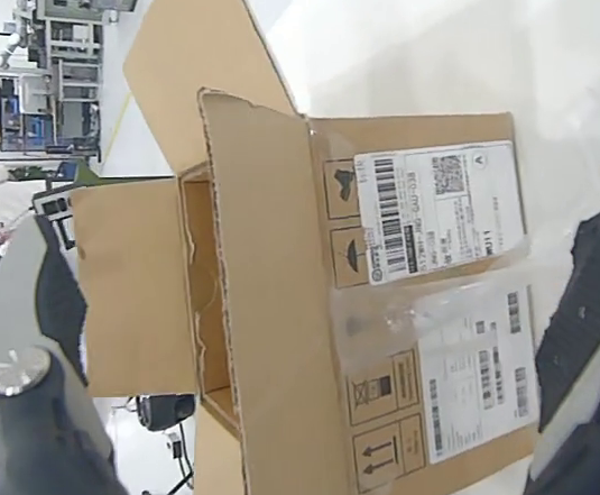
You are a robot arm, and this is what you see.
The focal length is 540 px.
**hey which is further back, the spot at pixel 439,363 or the spot at pixel 254,310**
The spot at pixel 439,363

**Kindly provide the distance between the spot at pixel 598,19 and the spot at pixel 326,339.**
0.246 m

**the depth at the spot at pixel 326,339?**
0.277 m

**Depth estimate for the spot at pixel 361,340, please.**
0.306 m

**Say whether the spot at pixel 356,390 is located less than 0.17 m from the camera that shot this.**
Nope

**Report the depth value at the spot at pixel 347,436.**
0.298 m

